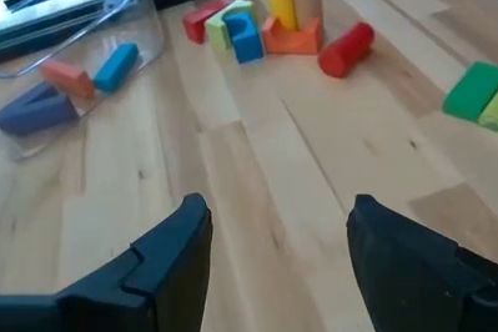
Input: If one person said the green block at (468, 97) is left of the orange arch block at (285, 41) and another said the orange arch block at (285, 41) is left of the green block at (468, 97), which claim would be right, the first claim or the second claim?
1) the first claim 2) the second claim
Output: 2
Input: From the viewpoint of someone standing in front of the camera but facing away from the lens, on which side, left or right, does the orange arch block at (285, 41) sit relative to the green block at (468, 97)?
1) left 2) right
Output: 1
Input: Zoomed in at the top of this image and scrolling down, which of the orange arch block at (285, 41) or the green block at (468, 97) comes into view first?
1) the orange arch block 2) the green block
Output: 1
